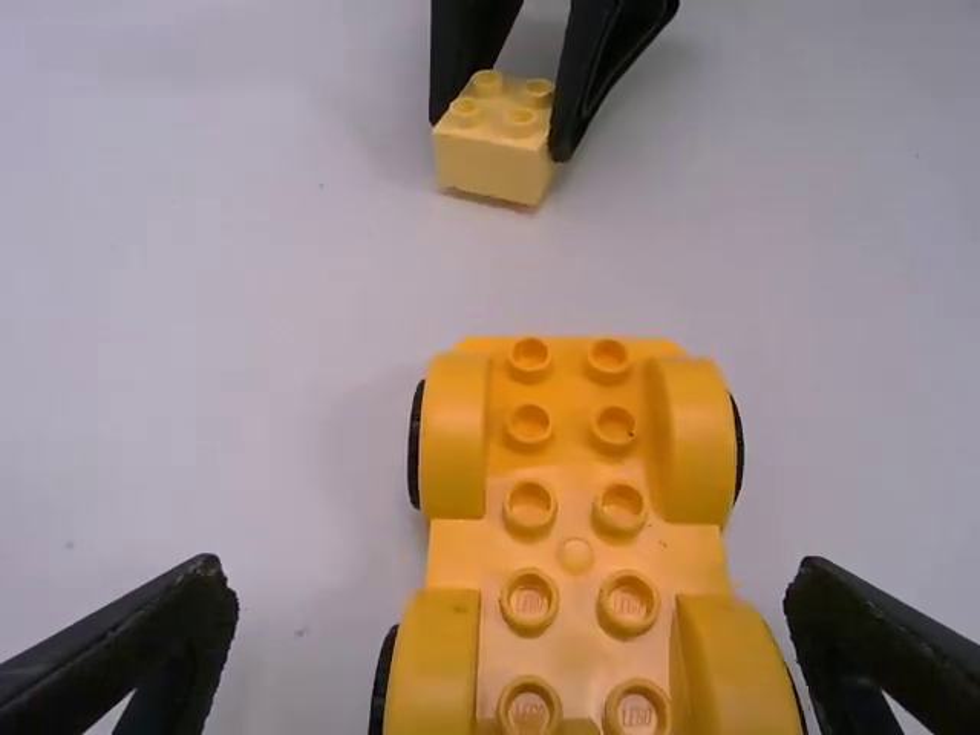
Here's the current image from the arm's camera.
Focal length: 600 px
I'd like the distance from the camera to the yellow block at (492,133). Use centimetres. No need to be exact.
The yellow block at (492,133) sits about 17 centimetres away.

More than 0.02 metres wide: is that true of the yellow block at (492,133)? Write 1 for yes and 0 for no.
1

